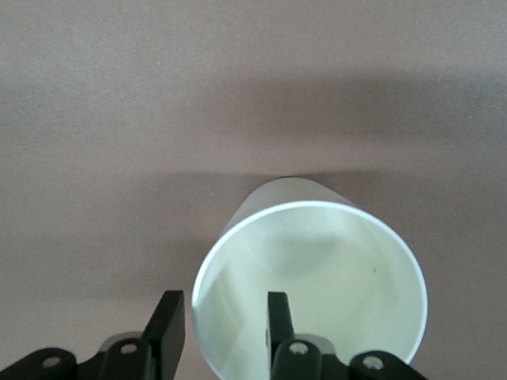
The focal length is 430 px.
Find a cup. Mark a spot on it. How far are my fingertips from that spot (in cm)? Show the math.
Where the fingertips would meet: at (223, 330), depth ≈ 16.4 cm
Cup: at (296, 239), depth ≈ 21.7 cm
Ahead = object depth − fingertip depth = 21.7 − 16.4 = 5.3 cm
Right of the fingertips ≈ 3.4 cm
Down from the fingertips ≈ -2.7 cm
Straight-line distance = √(ahead² + right² + down²) = √(5.3² + 3.4² + (-2.7)²) = 6.9 cm
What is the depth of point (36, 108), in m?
0.208
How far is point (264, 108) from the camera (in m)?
0.206
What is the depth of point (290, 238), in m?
0.217
